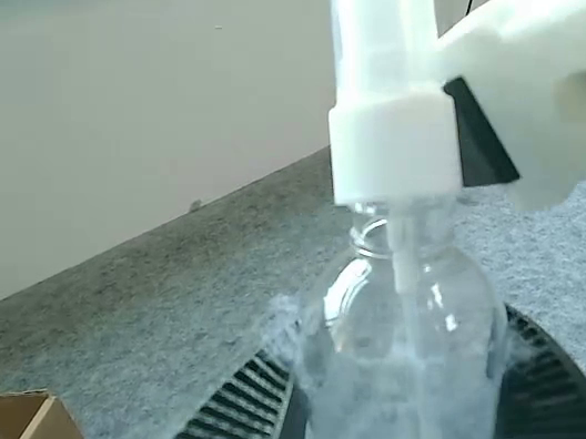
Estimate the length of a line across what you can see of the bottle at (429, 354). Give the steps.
Actual span: about 4.1 cm
Opposite edges: (304, 354), (505, 354)
Apparent span = 505 - 304 = 201 px
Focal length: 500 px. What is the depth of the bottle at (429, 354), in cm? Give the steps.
Depth = focal length * actual span / apparent span = 500 * 4.1 / 201 = 10.2 cm
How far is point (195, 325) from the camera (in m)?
0.353
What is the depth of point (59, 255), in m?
0.445
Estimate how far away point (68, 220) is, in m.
0.441
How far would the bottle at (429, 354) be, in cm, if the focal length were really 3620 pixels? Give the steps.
Depth = focal length * actual span / apparent span = 3620 * 4.1 / 201 = 73.8 cm
